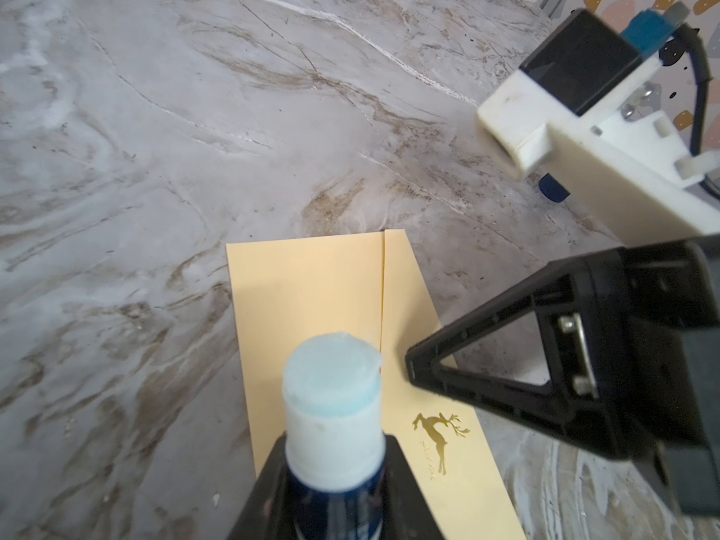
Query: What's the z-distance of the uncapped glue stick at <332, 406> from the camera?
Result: The camera depth at the uncapped glue stick at <332, 406> is 6.0 cm.
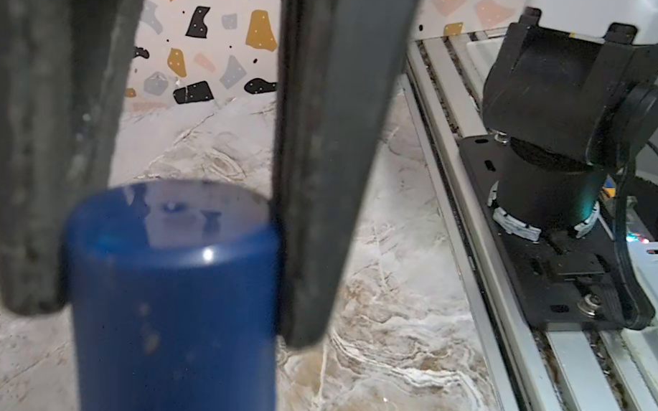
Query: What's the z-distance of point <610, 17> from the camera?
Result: The camera depth at point <610, 17> is 32.2 cm.
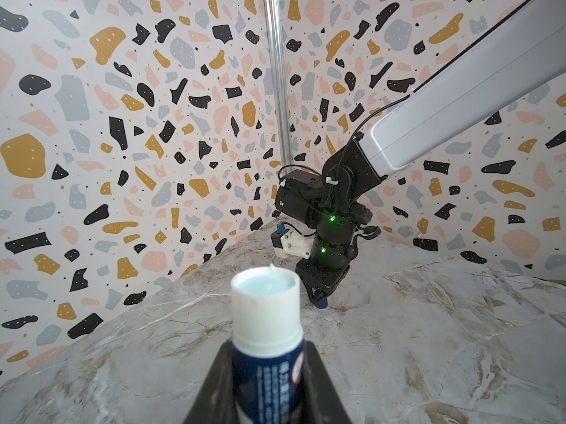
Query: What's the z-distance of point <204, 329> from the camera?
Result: The camera depth at point <204, 329> is 43.6 cm.
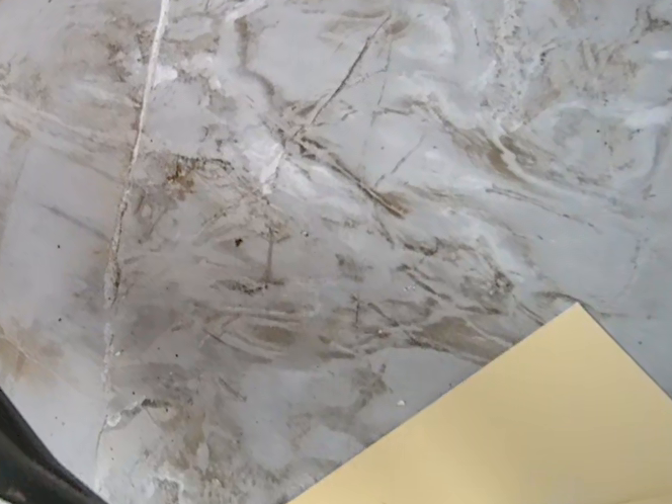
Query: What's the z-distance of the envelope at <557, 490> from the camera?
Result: The camera depth at the envelope at <557, 490> is 34.6 cm.
